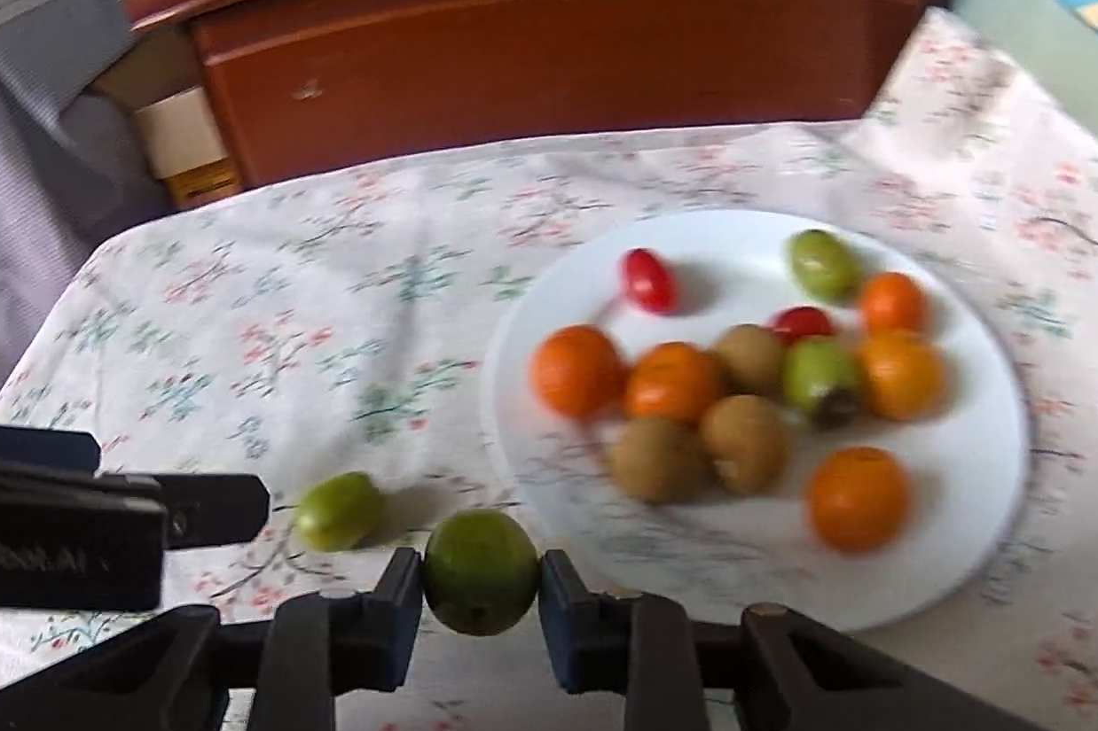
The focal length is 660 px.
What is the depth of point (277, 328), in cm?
31.6
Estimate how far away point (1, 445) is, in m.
0.18
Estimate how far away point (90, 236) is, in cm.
52.1
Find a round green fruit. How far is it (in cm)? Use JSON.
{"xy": [482, 583], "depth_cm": 13.0}
